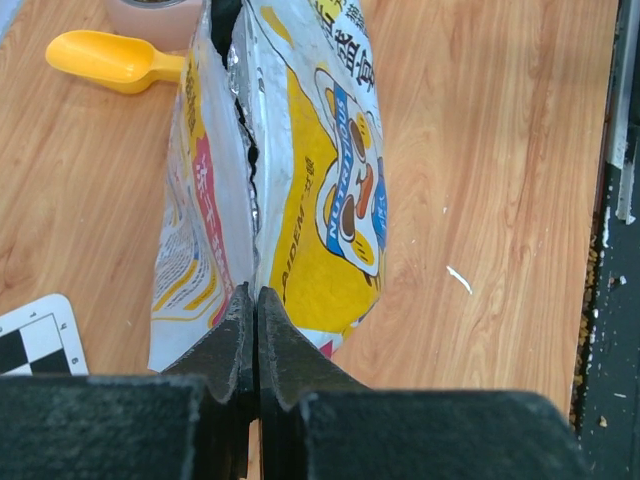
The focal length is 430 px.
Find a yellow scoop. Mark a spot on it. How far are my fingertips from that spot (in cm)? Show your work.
Where the fingertips would meet: at (256, 295), depth ≈ 14.9 cm
Yellow scoop: at (110, 59), depth ≈ 46.5 cm
Forward = object depth - fingertip depth = 46.5 - 14.9 = 31.6 cm
Right of the fingertips ≈ -16.1 cm
Down from the fingertips ≈ -21.7 cm
Straight-line distance = √(forward² + right² + down²) = √(31.6² + (-16.1)² + (-21.7)²) = 41.6 cm
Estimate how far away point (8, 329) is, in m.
0.436
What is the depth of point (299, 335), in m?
0.101
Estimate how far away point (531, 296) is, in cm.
40.4
